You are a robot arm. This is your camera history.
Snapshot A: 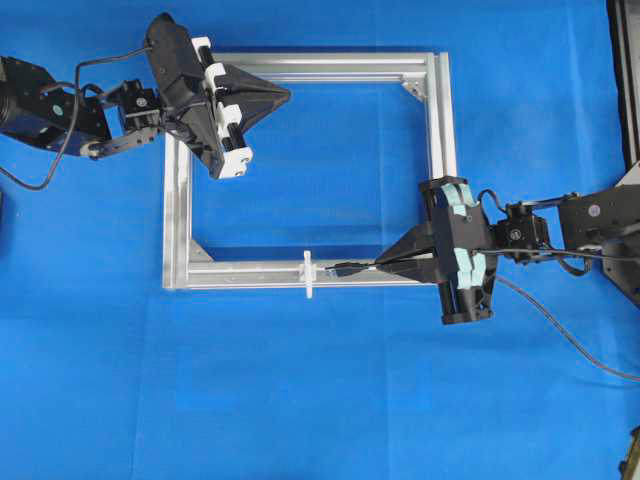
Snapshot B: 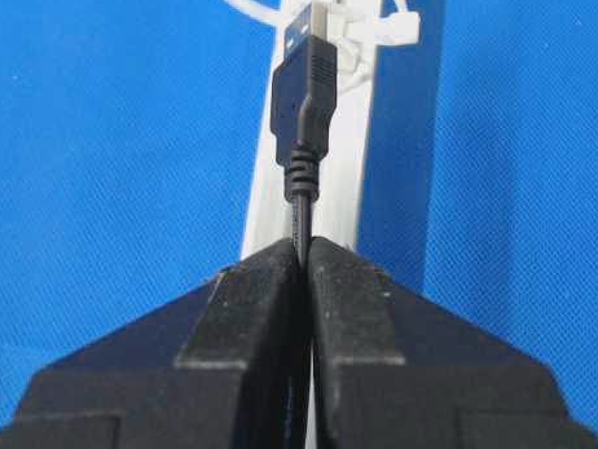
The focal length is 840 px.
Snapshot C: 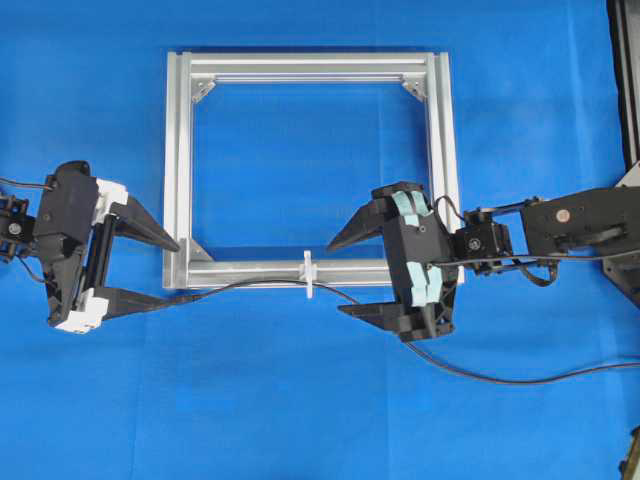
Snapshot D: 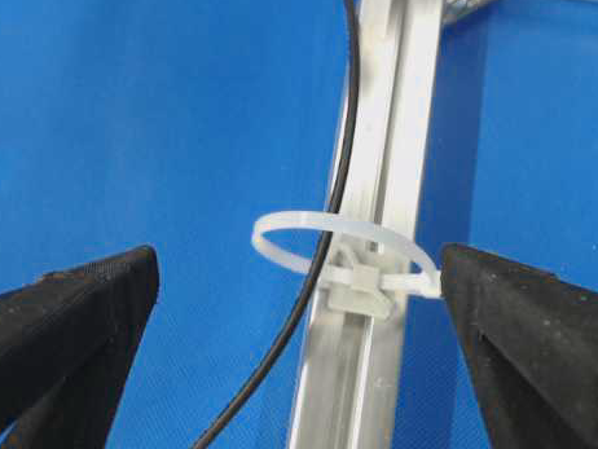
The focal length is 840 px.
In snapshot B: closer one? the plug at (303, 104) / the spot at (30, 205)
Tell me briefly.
Should be the plug at (303, 104).

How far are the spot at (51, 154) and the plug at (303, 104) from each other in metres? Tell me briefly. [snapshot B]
About 0.127 m.

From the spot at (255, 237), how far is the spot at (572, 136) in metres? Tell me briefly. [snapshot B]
That's roughly 0.111 m.

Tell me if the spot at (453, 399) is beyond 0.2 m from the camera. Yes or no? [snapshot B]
no

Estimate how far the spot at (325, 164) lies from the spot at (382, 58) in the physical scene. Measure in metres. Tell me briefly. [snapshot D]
About 0.043 m.

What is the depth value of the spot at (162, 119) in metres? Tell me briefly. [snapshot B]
I'd say 0.258 m.

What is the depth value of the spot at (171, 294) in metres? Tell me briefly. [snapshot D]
Its depth is about 0.284 m.

